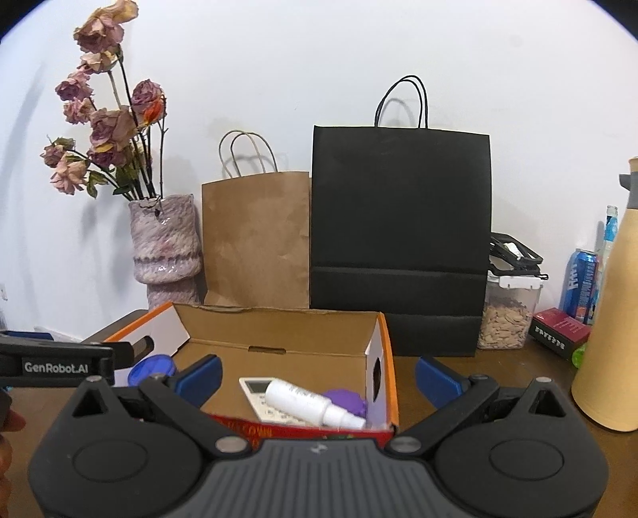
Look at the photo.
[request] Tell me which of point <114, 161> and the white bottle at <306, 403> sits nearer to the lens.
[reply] The white bottle at <306, 403>.
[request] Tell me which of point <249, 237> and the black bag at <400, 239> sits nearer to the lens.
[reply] The black bag at <400, 239>.
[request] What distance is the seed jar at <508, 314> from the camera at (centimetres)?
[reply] Approx. 38.9 cm.
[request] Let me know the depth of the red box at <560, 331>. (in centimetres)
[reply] Approx. 36.9 cm.
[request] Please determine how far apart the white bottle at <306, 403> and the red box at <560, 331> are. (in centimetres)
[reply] Approx. 42.7 cm.
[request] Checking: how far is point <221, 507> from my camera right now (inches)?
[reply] Approx. 1.5 in.
